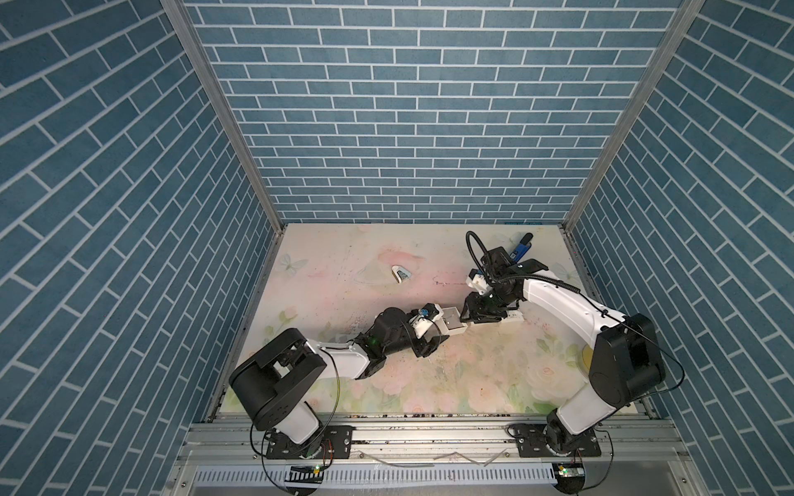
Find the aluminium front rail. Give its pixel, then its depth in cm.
(639, 439), 77.4 cm
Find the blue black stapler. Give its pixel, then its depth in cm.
(524, 245), 111.9 cm
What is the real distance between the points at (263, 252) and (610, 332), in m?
1.126
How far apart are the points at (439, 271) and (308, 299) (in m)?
0.460
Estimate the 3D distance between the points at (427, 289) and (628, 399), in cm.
67.8
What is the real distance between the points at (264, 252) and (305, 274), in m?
0.237
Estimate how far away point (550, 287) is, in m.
0.583
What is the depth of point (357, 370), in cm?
63.0
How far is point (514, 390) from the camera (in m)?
0.838
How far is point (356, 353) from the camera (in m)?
0.622
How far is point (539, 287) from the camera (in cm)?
59.8
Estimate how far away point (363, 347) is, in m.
0.678
